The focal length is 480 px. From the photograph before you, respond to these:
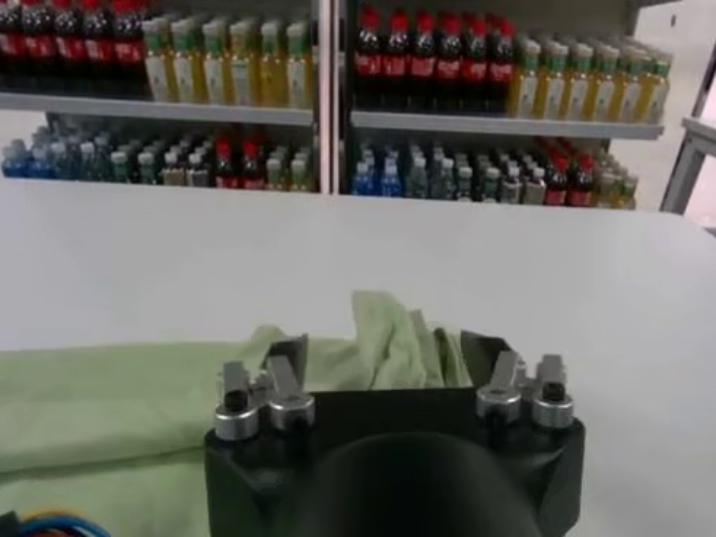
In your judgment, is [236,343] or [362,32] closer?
[236,343]

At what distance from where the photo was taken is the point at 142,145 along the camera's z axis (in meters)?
1.481

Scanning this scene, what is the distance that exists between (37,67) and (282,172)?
661 mm

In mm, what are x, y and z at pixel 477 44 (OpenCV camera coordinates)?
(311, -580, 1215)

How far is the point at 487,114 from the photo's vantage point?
4.193ft

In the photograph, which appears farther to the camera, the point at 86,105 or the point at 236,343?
the point at 86,105

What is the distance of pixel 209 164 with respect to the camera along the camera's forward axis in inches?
55.34

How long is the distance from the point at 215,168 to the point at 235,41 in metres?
0.352

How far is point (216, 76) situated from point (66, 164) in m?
0.494

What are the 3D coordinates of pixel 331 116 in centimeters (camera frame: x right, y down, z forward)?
(-6.3, -38.0, 120.2)

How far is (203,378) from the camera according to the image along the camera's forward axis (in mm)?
299

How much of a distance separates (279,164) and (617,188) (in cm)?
96.9

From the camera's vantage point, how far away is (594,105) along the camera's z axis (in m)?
1.237

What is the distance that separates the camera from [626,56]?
1180 millimetres

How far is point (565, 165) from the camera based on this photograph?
1.327 meters

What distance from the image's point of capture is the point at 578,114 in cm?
124.9

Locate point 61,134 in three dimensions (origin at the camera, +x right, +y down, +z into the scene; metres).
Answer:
(-0.913, -0.413, 1.549)

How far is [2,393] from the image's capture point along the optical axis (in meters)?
0.288

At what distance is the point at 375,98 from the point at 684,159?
80.0 cm

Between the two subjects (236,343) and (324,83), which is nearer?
(236,343)

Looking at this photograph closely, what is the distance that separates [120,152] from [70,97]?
180mm
